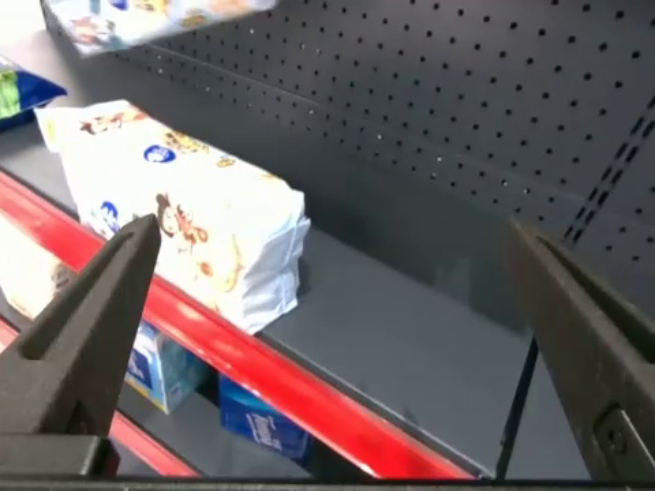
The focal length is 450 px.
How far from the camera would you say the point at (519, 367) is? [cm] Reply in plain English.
Somewhere near 35.8 centimeters.
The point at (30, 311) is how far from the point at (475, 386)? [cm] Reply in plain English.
They're about 77.4 centimeters apart.
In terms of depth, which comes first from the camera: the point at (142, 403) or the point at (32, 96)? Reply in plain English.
The point at (32, 96) is closer.
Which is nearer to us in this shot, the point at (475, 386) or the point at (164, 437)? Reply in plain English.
Pretty sure it's the point at (475, 386).
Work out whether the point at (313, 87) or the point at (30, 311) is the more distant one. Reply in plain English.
The farther one is the point at (30, 311).
